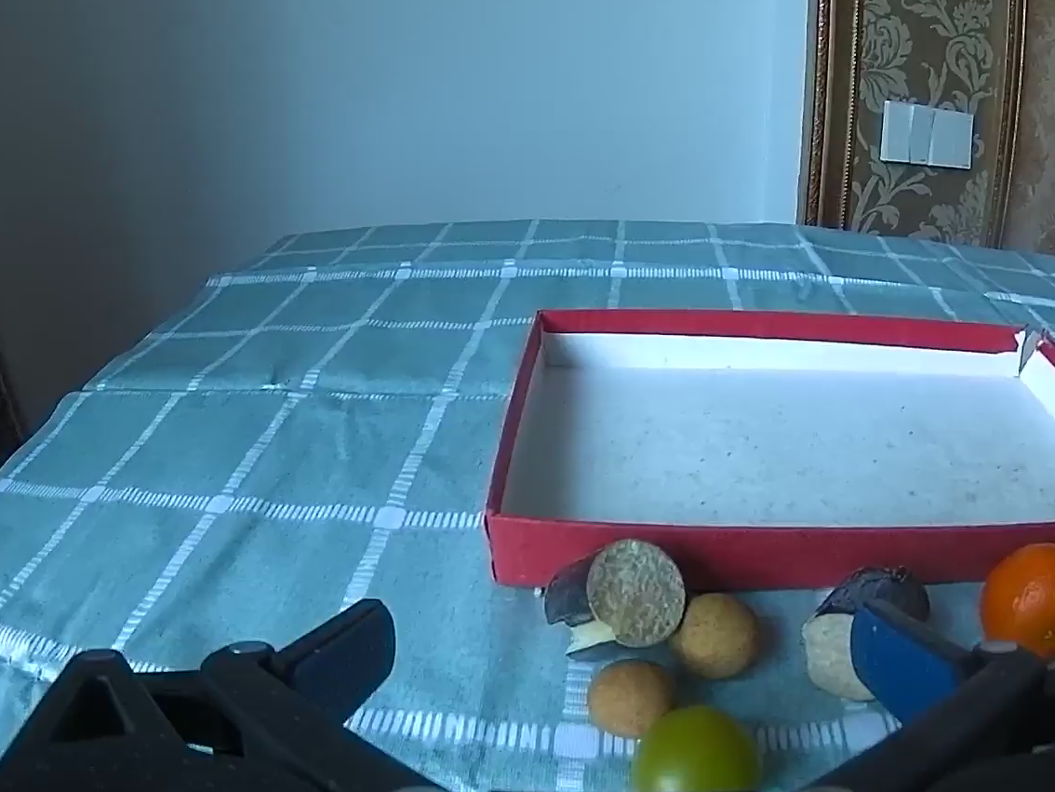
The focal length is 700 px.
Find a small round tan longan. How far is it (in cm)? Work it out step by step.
Position in the image: (631, 693)
Endpoints: (587, 698), (672, 698)
Span in the image = 672 - 587 = 85 px
True span ≈ 2.5 cm
Depth = focal length · true span / span in the image = 700 · 2.5 / 85 = 20.6 cm
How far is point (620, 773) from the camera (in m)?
0.185
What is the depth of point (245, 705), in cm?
7.4
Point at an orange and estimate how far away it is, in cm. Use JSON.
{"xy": [1039, 593], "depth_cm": 19.8}
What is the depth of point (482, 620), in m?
0.236
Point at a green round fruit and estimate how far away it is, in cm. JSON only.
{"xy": [692, 748], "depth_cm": 16.2}
